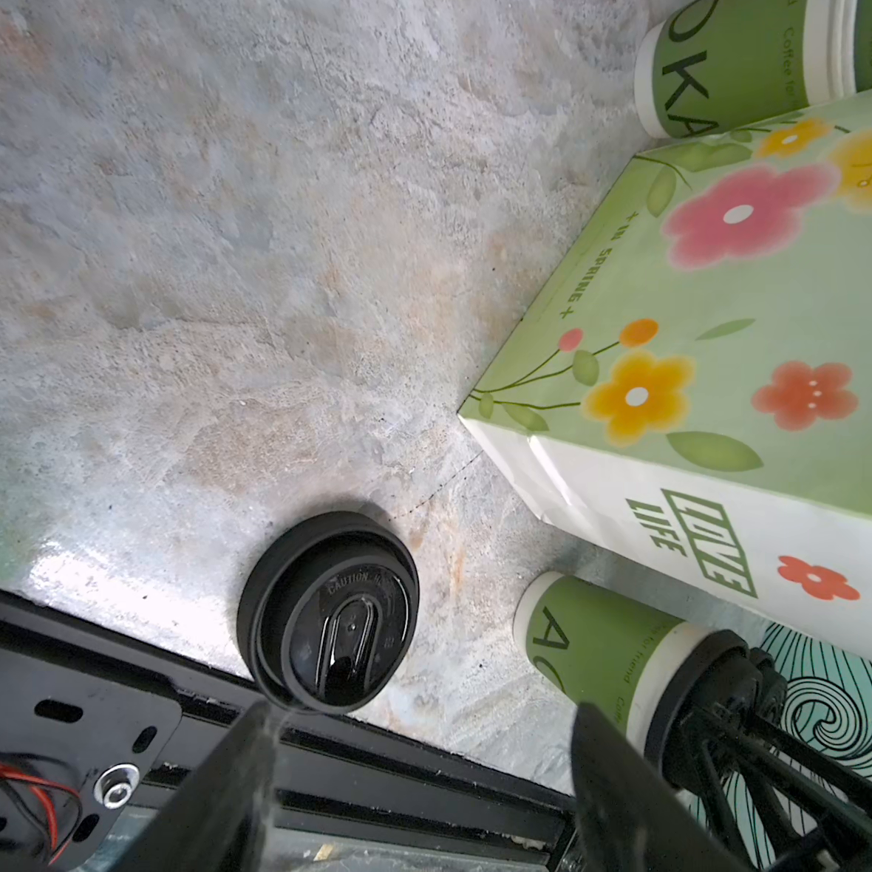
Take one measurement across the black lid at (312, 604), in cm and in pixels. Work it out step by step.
Actual size ≈ 8.5 cm
Edges: (253, 568), (402, 659)
Size in pixels = √((402 - 253)² + (659 - 568)²) = 175 px
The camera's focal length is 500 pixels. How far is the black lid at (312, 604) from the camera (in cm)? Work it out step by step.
Distance = focal length · actual size / size in pixels = 500 · 8.5 / 175 = 24.3 cm
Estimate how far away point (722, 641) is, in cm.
26.9
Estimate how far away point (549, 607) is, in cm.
33.0
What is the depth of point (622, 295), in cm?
24.8
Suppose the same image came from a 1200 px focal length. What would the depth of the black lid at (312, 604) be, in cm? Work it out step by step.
Distance = focal length · actual size / size in pixels = 1200 · 8.5 / 175 = 58.3 cm
